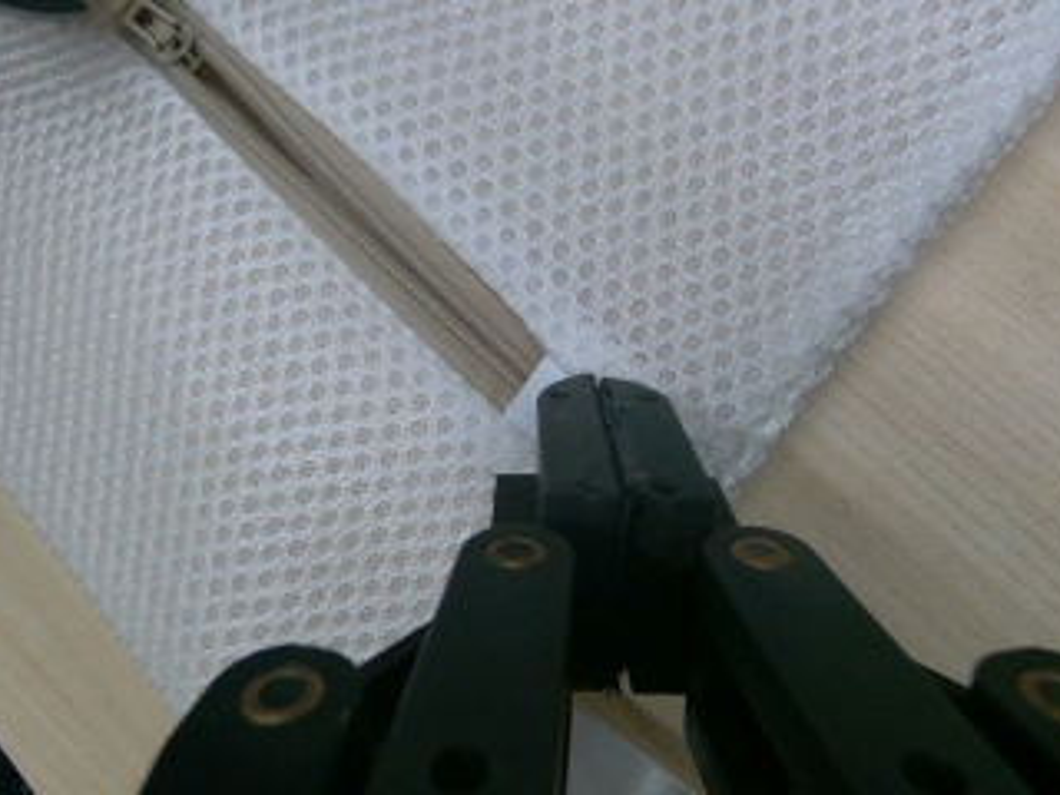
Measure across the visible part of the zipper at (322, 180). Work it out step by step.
True size: about 1.4 cm
Opposite edges: (295, 208), (349, 154)
Apparent size = sqrt((349 - 295)^2 + (208 - 154)^2) = 76 px
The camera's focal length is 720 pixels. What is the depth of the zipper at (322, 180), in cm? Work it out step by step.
Depth = focal length * true size / apparent size = 720 * 1.4 / 76 = 13.3 cm
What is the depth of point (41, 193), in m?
0.139
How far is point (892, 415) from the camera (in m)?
0.107
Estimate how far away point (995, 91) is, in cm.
10.7
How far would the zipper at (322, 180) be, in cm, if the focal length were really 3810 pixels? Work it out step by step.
Depth = focal length * true size / apparent size = 3810 * 1.4 / 76 = 70.2 cm
